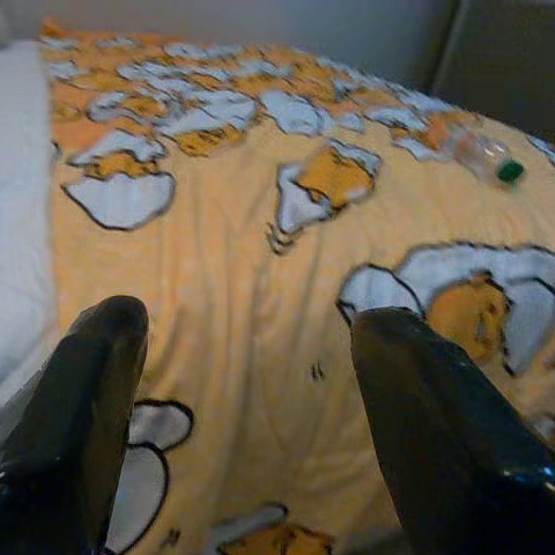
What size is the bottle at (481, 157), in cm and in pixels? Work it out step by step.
Real size ~ 11.7 cm
Endpoints: (448, 144), (522, 173)
Apparent size = sqrt((522 - 448)**2 + (173 - 144)**2) = 79 px
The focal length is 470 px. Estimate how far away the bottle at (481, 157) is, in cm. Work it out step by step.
Depth = focal length * real size / apparent size = 470 * 11.7 / 79 = 69.6 cm
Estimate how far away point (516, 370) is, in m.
0.56
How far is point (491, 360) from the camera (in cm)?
54.0
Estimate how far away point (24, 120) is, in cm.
73.9
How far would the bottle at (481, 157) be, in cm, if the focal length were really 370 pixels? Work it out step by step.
Depth = focal length * real size / apparent size = 370 * 11.7 / 79 = 54.8 cm
